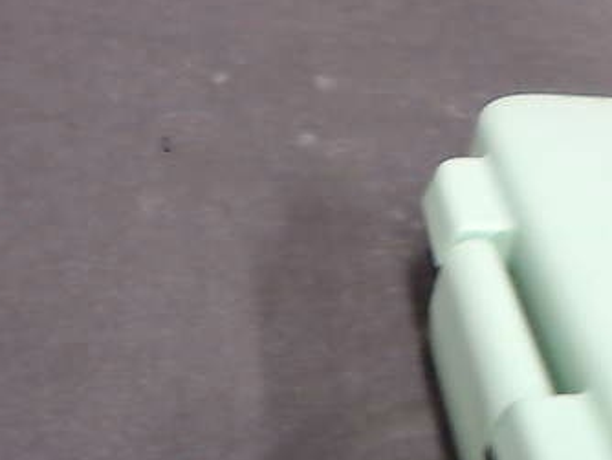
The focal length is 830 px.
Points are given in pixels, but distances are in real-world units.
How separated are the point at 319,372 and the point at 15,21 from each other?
35.8 centimetres

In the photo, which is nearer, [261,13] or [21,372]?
[21,372]

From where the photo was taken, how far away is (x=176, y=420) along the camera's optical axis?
1.025 feet

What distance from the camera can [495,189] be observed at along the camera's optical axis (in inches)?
11.91

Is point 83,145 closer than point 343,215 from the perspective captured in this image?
No

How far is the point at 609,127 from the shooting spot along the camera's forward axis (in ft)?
1.074

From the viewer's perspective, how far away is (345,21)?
0.618 m

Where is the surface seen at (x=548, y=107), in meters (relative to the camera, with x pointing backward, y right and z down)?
(-0.339, 0.100, -0.051)

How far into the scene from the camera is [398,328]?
0.357m

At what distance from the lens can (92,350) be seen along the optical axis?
33.9cm

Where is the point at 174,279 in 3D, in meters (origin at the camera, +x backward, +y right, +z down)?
(-0.378, -0.057, 0.022)

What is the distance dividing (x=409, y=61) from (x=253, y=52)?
0.103 m

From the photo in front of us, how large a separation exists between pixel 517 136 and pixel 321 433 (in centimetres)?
13.7

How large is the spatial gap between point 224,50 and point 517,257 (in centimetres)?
33.4

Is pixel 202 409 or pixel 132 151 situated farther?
pixel 132 151

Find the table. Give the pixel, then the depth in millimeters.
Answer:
[99, 332], 348 millimeters

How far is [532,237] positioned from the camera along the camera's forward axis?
0.275m

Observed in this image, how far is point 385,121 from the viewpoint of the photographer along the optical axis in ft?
1.656
